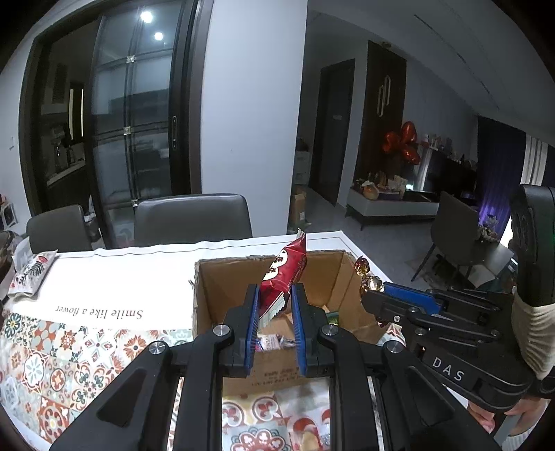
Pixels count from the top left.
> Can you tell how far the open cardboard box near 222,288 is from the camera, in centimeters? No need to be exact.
31 cm.
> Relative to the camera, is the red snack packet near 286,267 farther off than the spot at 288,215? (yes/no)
No.
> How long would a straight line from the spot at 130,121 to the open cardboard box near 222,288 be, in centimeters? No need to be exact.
133 cm.
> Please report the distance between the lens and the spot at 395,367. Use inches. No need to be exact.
2 in.
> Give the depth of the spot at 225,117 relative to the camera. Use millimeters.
1073 mm.
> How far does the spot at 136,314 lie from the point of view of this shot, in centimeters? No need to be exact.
35 cm.
